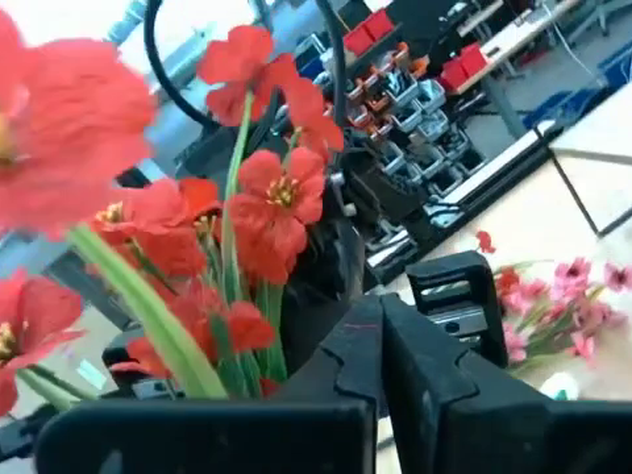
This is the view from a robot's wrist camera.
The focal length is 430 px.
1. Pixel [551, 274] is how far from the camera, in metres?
0.550 metres
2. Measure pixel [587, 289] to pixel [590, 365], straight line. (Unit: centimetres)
11.4 centimetres
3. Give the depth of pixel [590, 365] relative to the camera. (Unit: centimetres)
40.8 centimetres
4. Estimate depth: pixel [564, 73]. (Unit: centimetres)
339.5 centimetres
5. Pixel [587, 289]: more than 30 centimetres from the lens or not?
yes
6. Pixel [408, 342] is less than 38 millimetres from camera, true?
no
